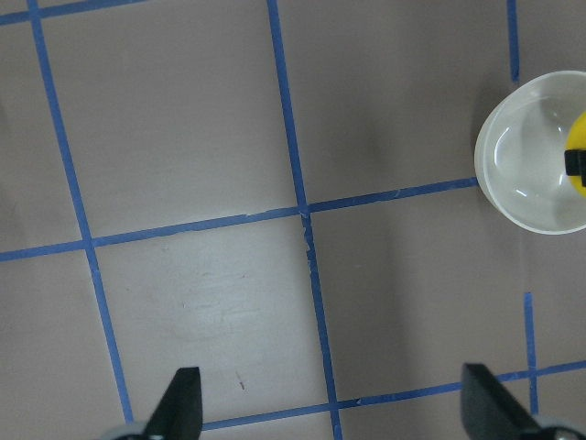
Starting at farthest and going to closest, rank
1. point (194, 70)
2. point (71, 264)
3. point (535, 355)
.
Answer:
point (535, 355), point (71, 264), point (194, 70)

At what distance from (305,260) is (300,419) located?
195 mm

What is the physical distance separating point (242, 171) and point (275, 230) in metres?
0.073

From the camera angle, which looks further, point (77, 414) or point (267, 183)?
point (77, 414)

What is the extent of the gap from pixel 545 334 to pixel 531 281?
68 millimetres

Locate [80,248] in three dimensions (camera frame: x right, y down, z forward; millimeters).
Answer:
(-237, 30, 467)

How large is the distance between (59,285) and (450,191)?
0.446 meters

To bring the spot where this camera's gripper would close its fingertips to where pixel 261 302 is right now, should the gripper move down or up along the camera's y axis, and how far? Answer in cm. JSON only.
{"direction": "down", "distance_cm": 3.5}

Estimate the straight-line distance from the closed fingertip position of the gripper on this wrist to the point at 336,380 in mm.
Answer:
367

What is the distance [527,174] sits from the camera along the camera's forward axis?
460 millimetres

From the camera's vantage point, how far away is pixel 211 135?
45.1cm

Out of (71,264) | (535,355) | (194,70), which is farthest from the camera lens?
(535,355)

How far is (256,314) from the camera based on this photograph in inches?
19.11

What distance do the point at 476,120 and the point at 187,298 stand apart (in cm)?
37.3

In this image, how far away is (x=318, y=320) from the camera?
1.601 ft

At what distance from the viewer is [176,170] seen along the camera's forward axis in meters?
0.456

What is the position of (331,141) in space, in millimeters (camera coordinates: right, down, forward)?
(39, -86, 455)

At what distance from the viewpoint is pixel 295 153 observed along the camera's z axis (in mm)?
456

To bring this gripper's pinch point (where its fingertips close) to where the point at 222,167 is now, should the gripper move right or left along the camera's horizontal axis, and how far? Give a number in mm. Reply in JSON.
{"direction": "left", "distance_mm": 91}

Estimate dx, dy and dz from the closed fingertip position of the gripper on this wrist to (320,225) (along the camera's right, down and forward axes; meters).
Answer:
(0.016, -0.054, 0.310)

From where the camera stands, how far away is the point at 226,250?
472mm

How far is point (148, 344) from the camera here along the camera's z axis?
1.599 ft

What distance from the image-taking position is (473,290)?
0.487 metres

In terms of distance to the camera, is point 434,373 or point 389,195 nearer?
point 389,195

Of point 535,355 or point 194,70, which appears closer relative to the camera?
point 194,70

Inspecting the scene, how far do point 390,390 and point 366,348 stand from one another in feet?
0.199

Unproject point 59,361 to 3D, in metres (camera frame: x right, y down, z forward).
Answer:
(-0.271, 0.161, 0.488)
